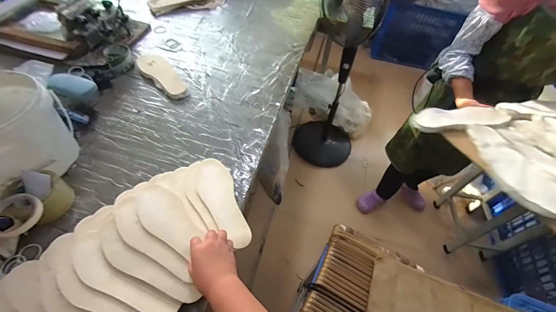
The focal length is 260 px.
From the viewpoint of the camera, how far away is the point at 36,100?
547 millimetres

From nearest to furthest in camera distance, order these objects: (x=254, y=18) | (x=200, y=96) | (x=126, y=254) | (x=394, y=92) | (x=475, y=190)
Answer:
(x=126, y=254)
(x=200, y=96)
(x=254, y=18)
(x=475, y=190)
(x=394, y=92)

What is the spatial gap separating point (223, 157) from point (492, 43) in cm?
86.5

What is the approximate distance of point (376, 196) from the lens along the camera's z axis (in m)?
1.536

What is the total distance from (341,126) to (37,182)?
1551 millimetres

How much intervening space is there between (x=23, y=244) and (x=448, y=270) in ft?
4.662

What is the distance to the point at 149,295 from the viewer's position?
0.489 meters

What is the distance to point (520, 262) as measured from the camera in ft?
3.996

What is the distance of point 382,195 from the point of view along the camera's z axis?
4.964 ft

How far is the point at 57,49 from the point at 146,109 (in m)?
0.403

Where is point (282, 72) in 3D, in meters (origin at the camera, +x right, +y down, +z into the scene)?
(0.018, -0.307, 0.969)

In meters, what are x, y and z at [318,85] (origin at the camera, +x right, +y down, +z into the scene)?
(0.264, -0.463, 1.726)

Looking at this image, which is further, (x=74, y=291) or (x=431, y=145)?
(x=431, y=145)

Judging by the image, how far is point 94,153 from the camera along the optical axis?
722 millimetres

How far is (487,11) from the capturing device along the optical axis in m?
0.749

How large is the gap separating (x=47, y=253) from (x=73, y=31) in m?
0.759

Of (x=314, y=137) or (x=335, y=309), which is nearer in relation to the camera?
(x=335, y=309)

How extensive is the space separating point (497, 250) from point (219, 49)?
1.652 meters

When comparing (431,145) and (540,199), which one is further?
(431,145)

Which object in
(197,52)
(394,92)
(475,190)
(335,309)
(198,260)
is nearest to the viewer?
(198,260)

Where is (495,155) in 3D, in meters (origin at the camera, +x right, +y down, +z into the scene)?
(0.459, -0.001, 0.553)

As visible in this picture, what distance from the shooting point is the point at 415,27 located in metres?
2.168

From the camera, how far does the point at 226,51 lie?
1039 mm
